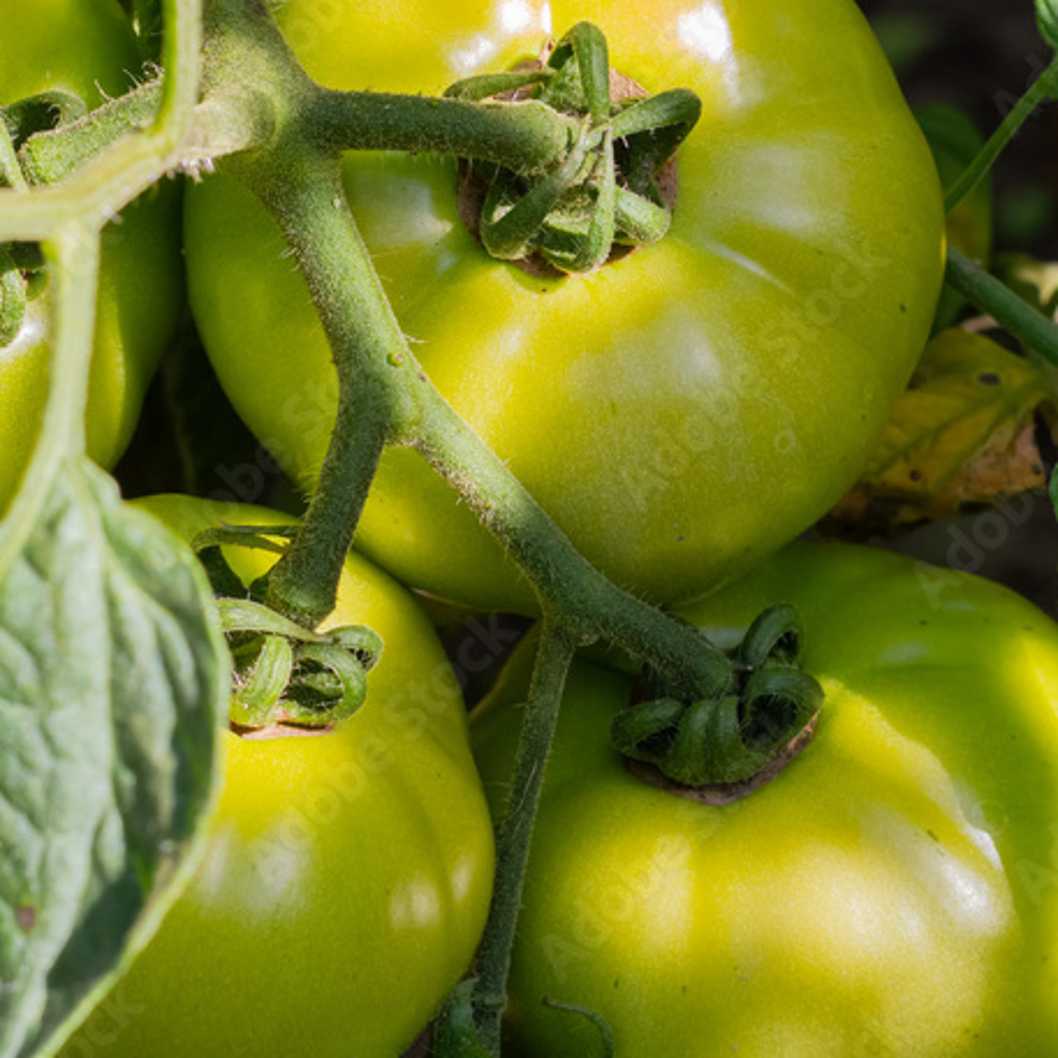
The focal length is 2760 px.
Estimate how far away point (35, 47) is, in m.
0.295
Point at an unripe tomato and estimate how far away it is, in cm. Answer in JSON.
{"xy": [654, 332], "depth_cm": 29.1}
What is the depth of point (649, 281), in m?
0.293
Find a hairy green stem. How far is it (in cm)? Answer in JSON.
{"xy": [445, 427], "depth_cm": 28.2}
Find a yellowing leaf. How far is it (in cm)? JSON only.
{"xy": [959, 434], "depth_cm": 35.1}
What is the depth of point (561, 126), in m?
0.278
